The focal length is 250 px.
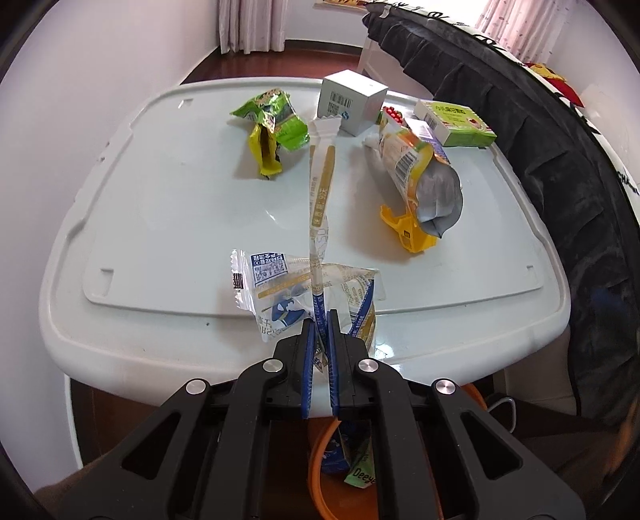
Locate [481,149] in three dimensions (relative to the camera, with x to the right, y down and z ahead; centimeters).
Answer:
(28.4, -19.8, 33.7)

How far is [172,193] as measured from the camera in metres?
0.197

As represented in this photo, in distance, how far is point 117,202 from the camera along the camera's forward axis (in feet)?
0.598

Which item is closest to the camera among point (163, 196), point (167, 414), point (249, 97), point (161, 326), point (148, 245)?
point (167, 414)

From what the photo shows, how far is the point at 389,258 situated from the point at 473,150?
303mm

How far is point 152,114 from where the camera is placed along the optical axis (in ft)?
0.843

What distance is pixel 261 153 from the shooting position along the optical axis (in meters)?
0.211

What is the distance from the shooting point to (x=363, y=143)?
0.270 meters

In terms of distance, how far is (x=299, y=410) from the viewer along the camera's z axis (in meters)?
0.065

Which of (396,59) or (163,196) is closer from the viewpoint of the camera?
(163,196)

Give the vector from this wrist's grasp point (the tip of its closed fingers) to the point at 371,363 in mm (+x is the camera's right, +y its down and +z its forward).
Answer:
(18, 1, -51)

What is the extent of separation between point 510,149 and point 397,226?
372mm

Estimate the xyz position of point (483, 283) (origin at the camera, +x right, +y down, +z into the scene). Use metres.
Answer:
(0.159, 0.023, 0.203)

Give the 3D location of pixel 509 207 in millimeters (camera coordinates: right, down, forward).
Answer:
(271, -76, 274)

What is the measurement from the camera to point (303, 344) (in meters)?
0.094

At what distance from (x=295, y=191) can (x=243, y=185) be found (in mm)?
49

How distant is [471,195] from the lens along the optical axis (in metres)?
0.264

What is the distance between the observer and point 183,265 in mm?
168

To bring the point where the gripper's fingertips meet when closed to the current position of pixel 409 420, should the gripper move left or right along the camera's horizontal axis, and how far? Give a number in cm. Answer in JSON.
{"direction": "right", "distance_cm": 2.3}

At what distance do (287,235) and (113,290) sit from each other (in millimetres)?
157

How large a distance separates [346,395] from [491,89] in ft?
1.932

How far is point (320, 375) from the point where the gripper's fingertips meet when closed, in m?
0.032

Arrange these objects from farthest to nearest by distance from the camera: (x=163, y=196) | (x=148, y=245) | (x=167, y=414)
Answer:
(x=163, y=196) > (x=148, y=245) > (x=167, y=414)

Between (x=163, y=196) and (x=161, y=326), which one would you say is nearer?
(x=161, y=326)

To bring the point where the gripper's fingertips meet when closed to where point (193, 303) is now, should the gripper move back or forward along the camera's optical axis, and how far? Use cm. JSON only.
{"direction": "forward", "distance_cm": 2.5}

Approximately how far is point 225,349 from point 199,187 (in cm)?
15.0

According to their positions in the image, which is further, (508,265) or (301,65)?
(301,65)
